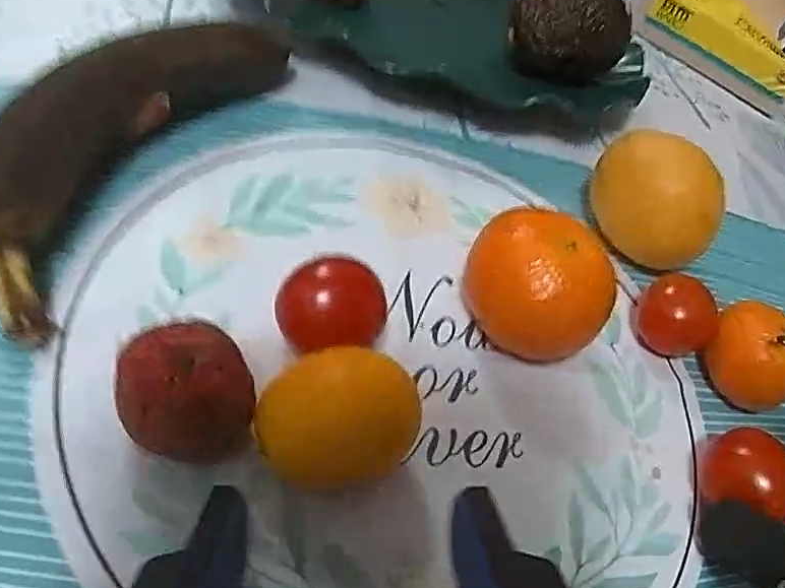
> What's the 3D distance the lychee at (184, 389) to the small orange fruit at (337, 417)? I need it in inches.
1.2 inches
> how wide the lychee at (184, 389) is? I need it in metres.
0.030 metres
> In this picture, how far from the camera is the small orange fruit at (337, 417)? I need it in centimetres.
12.6 centimetres
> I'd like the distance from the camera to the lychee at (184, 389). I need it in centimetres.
12.4 centimetres
